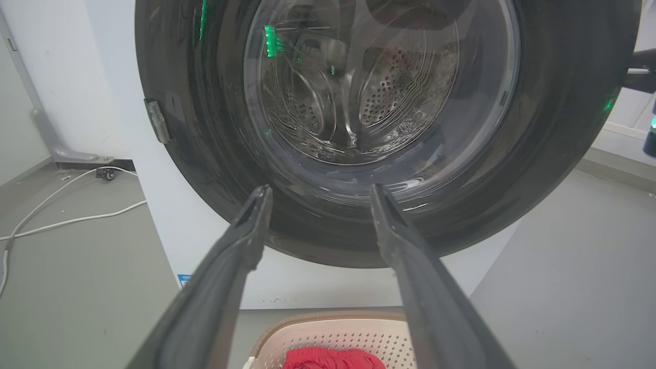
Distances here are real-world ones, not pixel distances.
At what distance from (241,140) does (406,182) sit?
9.71 inches

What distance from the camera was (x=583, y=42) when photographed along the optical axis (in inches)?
9.39

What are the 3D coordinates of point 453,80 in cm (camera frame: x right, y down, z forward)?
(17.4, -13.2, 33.7)

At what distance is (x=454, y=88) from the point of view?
342 mm

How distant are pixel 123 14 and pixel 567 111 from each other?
483 millimetres

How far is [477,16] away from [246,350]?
0.642 metres

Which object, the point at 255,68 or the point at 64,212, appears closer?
the point at 255,68

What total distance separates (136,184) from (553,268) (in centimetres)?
140.9

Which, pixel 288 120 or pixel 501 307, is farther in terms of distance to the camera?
pixel 501 307

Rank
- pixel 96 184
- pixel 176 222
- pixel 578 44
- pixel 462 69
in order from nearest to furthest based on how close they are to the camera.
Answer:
pixel 578 44 → pixel 462 69 → pixel 176 222 → pixel 96 184

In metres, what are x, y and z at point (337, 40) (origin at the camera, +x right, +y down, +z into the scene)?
(0.015, -0.170, 0.309)

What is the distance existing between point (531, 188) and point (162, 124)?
1.489ft

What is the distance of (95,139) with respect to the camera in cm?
90.9

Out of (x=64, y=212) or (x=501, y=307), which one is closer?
(x=501, y=307)

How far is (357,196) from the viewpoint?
386mm

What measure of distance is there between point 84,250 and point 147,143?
605 millimetres

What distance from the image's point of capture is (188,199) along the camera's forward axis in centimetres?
36.2

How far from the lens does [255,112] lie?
0.316 metres

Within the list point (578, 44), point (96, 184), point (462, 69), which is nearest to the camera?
point (578, 44)

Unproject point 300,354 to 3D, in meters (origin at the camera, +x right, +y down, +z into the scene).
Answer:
(-0.041, 0.286, 0.402)

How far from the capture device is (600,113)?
26.6 cm

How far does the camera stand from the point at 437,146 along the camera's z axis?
1.232ft

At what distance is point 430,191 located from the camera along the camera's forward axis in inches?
14.40
